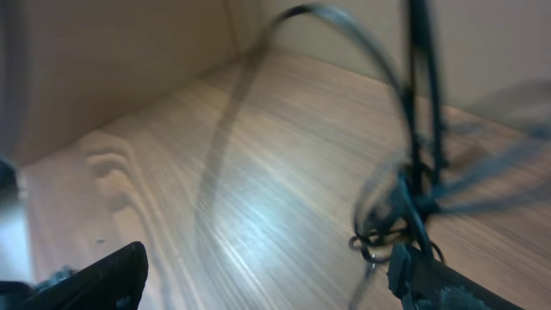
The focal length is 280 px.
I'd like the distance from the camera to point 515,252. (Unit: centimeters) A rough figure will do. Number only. 36
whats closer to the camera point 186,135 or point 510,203 point 510,203
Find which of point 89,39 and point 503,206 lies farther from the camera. point 89,39
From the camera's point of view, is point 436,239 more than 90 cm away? No.
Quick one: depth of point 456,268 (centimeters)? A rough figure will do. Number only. 36
